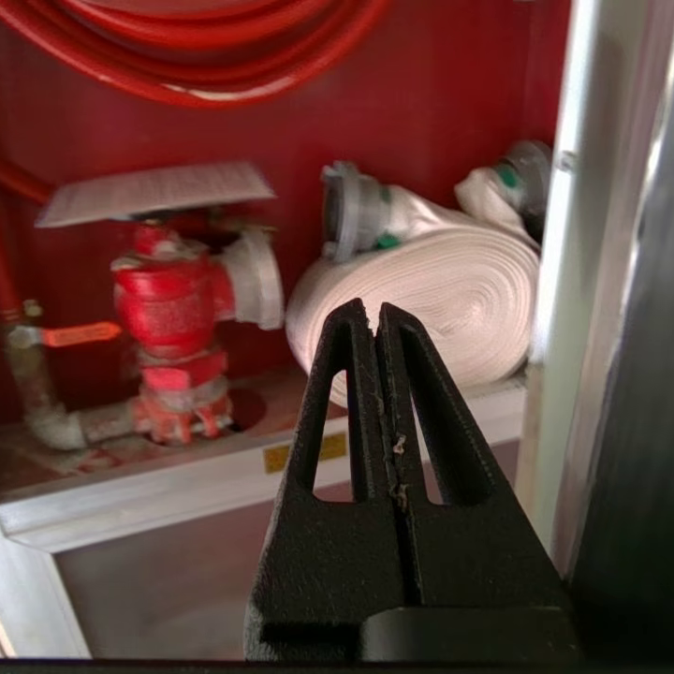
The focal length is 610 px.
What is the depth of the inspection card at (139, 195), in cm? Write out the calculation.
True size ≈ 19.8 cm
Edges: (41, 210), (264, 176)
Apparent size = √((264 − 41)² + (210 − 176)²) = 226 px
Depth = focal length × true size / apparent size = 610 × 19.8 / 226 = 53.4 cm
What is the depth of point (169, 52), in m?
0.533
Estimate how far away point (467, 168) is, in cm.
73.5
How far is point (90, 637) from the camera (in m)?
0.693
